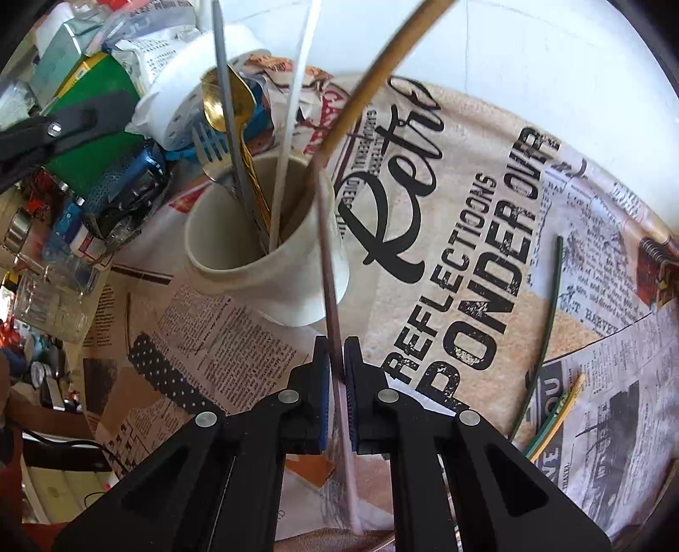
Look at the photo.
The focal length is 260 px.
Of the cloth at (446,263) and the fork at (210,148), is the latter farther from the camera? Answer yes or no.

no

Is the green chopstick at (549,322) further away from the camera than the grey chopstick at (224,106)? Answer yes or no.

yes

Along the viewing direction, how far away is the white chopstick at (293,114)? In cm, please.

In this image, the depth of the white chopstick at (293,114) is roughly 12.1 cm.

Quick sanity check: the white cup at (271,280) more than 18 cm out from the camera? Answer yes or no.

no

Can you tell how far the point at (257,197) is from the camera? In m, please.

In this image, the depth of the point at (257,197) is roughly 0.145 m.

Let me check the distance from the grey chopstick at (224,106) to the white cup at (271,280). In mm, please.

The actual distance between the grey chopstick at (224,106) and the white cup at (271,280) is close to 97 mm.

